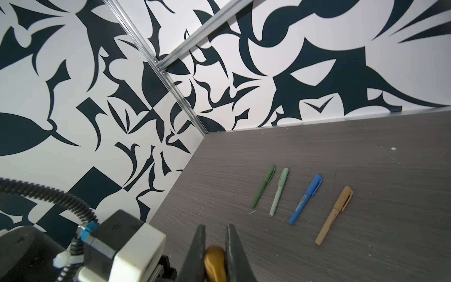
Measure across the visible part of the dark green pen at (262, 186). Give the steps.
Real size: about 13.5 cm
Edge pixels: (252, 207), (274, 166)
Apparent size = sqrt((274 - 252)^2 + (207 - 166)^2) = 47 px
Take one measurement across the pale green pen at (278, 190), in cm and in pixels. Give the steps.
Real size: about 13.6 cm
Edge pixels: (270, 215), (286, 167)
Apparent size = sqrt((286 - 270)^2 + (215 - 167)^2) = 51 px
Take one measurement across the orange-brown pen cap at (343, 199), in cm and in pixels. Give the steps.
Real size: about 5.3 cm
Edge pixels: (337, 209), (350, 188)
Apparent size = sqrt((350 - 337)^2 + (209 - 188)^2) = 25 px
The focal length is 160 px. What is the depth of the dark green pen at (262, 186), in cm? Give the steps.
Distance = focal length * real size / apparent size = 160 * 13.5 / 47 = 46.0 cm
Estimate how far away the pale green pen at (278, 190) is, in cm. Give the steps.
Distance = focal length * real size / apparent size = 160 * 13.6 / 51 = 42.7 cm
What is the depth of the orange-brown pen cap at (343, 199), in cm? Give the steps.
Distance = focal length * real size / apparent size = 160 * 5.3 / 25 = 33.9 cm
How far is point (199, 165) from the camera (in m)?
0.739
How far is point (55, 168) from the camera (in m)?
0.519
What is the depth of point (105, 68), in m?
0.625
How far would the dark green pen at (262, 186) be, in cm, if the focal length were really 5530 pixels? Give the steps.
Distance = focal length * real size / apparent size = 5530 * 13.5 / 47 = 1588.4 cm
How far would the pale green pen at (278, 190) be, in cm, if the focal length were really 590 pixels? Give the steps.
Distance = focal length * real size / apparent size = 590 * 13.6 / 51 = 157.3 cm
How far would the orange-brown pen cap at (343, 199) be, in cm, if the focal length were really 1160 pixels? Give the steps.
Distance = focal length * real size / apparent size = 1160 * 5.3 / 25 = 245.9 cm
